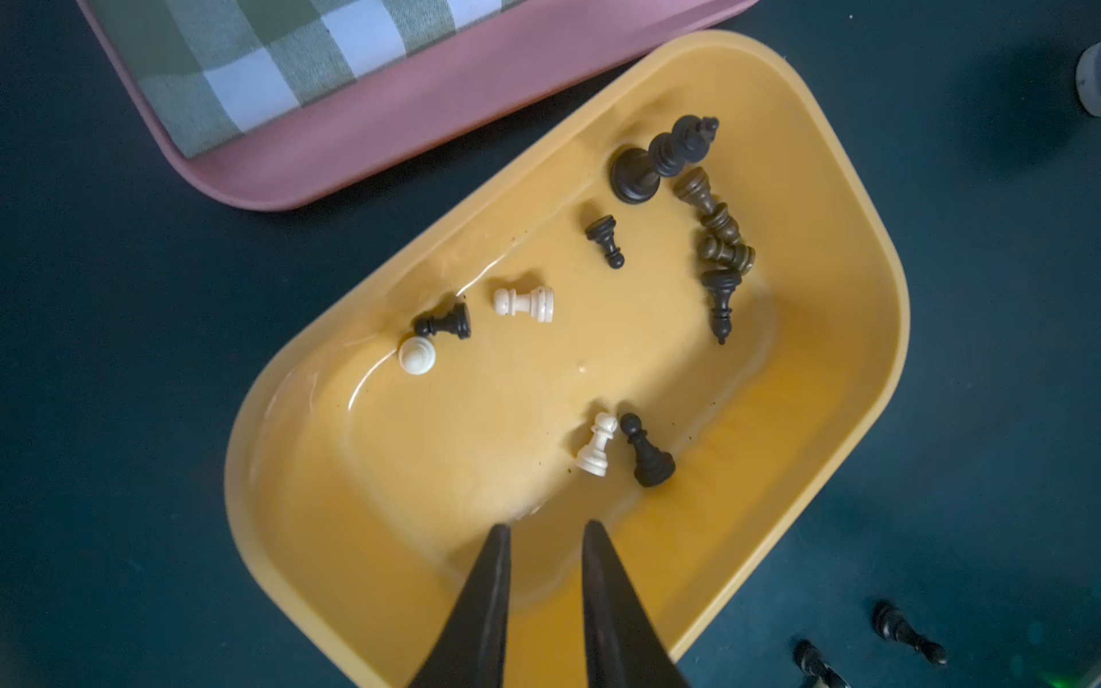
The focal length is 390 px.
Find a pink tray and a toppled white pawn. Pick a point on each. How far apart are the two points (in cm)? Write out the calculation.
Pink tray: pixel (548, 44), depth ≈ 17.3 cm
Toppled white pawn: pixel (510, 302), depth ≈ 17.6 cm
Difference in the image plane ≈ 11.0 cm
Depth difference = 17.6 - 17.3 = 0.3 cm
Straight-line distance = √(difference in the image plane² + depth difference²) = √(11.0² + 0.3²) = 11.0 cm
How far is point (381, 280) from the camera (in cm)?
11.3
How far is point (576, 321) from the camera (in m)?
0.191
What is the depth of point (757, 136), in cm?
16.8
